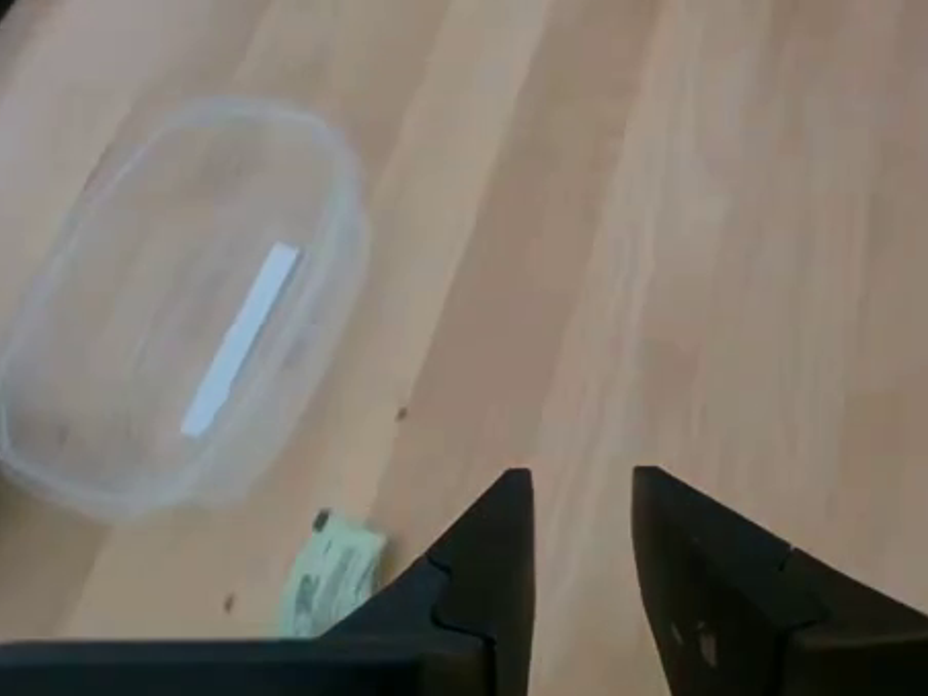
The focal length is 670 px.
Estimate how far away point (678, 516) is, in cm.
8.5
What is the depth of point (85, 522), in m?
0.24
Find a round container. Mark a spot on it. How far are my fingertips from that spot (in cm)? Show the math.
Where the fingertips would meet: at (576, 488), depth ≈ 11.0 cm
Round container: at (142, 395), depth ≈ 25.6 cm
Ahead = object depth - fingertip depth = 25.6 - 11.0 = 14.6 cm
Right of the fingertips ≈ -15.4 cm
Down from the fingertips ≈ -1.0 cm
Distance = √(ahead² + right² + down²) = √(14.6² + (-15.4)² + (-1.0)²) = 21.2 cm
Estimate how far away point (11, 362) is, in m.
0.27
